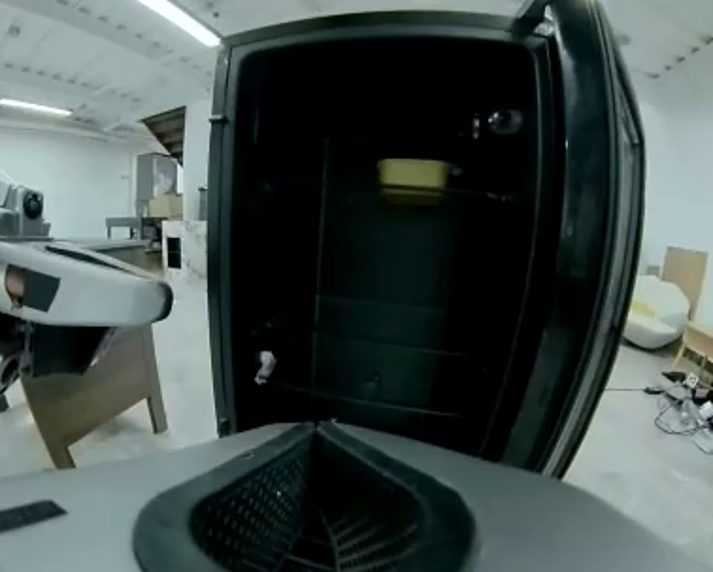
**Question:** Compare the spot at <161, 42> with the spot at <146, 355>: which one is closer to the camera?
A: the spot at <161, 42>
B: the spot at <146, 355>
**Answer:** B

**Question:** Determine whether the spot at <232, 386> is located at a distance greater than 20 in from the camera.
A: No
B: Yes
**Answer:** A

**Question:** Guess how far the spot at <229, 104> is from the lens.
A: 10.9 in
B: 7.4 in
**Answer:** A

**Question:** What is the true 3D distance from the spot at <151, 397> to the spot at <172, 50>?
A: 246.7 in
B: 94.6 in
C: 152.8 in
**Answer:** C

